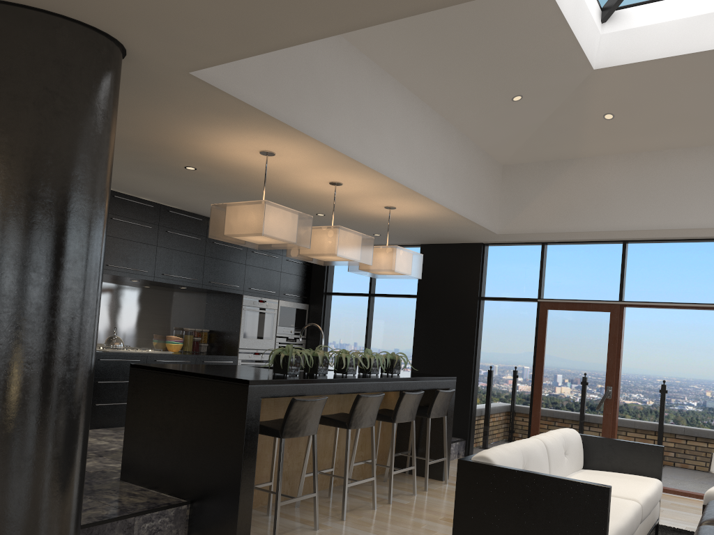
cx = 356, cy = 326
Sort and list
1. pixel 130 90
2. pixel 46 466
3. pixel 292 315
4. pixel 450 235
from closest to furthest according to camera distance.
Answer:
pixel 46 466 < pixel 130 90 < pixel 450 235 < pixel 292 315

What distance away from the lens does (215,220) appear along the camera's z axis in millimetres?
4558

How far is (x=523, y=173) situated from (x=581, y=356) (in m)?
2.22

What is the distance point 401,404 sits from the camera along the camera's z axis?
5.31 m

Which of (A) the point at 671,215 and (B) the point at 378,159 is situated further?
(A) the point at 671,215

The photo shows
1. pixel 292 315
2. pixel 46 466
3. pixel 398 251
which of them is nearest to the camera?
pixel 46 466

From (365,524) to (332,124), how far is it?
2.95 meters

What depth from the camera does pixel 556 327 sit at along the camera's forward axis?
729 centimetres

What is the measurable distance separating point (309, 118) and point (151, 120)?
1.07 metres

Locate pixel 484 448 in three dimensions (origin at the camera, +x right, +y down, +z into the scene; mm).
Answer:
(1616, 1540, 7772)

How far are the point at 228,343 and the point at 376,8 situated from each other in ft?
20.2

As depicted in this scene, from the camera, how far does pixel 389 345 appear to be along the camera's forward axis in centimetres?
862

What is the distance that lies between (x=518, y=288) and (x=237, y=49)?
17.7 feet

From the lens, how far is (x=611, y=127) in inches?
242

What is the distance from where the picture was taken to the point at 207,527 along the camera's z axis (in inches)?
155

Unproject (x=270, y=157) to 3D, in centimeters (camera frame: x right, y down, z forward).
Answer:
(-68, -132, 479)

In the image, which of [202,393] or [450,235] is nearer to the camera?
[202,393]

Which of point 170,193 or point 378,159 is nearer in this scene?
point 378,159

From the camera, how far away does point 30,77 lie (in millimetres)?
2751

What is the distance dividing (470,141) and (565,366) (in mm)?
2821

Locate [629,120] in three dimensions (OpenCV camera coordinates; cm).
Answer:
(264, -200, 598)

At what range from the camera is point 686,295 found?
664cm

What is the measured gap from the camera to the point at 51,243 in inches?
110
